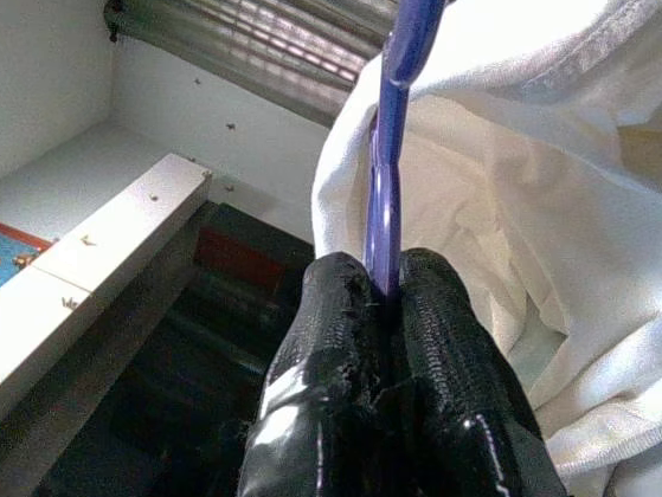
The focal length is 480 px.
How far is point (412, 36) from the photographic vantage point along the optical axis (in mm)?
70

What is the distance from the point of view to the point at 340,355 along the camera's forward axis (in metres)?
0.06

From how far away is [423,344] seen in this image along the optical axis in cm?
6.7

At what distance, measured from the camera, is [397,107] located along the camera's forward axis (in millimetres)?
78

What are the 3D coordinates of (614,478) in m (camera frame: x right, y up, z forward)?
(0.132, -0.107, 0.221)

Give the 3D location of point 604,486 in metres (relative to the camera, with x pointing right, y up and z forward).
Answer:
(0.129, -0.113, 0.224)

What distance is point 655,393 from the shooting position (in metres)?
0.21

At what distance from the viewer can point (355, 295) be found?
2.99 inches

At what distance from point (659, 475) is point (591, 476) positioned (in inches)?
1.34

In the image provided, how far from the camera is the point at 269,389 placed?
0.06 metres

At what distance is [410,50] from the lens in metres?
0.07

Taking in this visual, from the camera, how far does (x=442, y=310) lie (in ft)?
0.23

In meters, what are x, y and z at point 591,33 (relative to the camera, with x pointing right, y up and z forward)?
(0.076, 0.063, 0.134)
